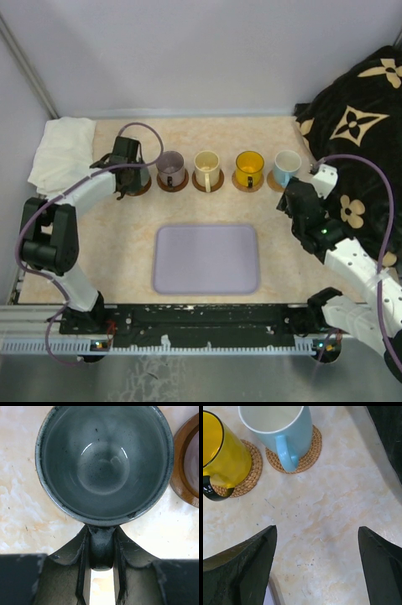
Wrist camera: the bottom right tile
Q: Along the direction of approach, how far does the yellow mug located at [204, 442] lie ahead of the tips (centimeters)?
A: Depth-wise, along the approach, the yellow mug located at [204, 442] lies in front of the fingers by 18.4 centimeters.
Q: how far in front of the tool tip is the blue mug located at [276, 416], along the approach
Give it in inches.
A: The gripper's remaining advance to be level with the blue mug located at [276, 416] is 8.0 inches.
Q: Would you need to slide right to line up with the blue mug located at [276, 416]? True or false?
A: false
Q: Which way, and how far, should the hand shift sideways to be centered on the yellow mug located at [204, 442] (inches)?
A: The left/right gap between the gripper fingers and the yellow mug located at [204, 442] measures 7.2 inches left.
